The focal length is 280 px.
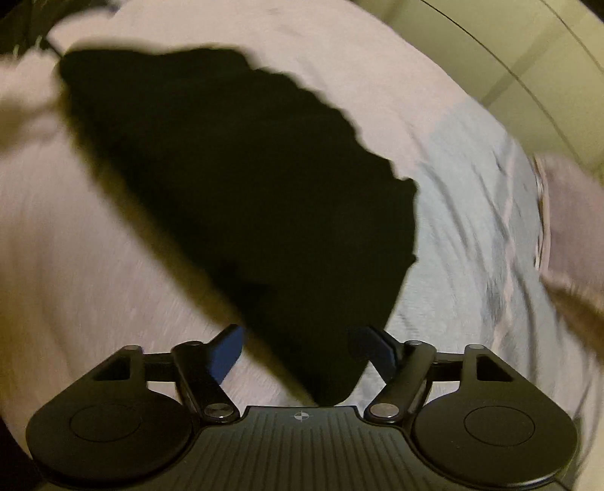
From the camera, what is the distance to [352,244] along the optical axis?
1.022 feet

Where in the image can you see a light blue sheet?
(472,234)

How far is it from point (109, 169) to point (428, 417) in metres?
0.330

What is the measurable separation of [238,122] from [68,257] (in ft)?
0.828

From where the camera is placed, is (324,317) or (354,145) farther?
(354,145)

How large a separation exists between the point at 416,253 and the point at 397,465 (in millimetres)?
364

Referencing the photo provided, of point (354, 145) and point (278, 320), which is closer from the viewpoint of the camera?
point (278, 320)

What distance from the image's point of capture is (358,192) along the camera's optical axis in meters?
0.349

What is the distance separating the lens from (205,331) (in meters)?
0.227

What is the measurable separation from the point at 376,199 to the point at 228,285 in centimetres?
22.5

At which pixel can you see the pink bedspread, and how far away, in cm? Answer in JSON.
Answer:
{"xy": [76, 264], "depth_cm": 20.5}

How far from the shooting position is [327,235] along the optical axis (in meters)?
0.302

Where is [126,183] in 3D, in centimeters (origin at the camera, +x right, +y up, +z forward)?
(-17.5, 8.1, 24.7)

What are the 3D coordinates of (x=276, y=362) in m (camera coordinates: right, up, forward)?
(-0.017, -0.090, 0.239)

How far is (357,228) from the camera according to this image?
1.062 ft

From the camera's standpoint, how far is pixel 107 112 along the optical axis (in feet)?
0.862

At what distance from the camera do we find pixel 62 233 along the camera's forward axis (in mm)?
208

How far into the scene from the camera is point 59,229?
0.683 ft

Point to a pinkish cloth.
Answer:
(566,227)
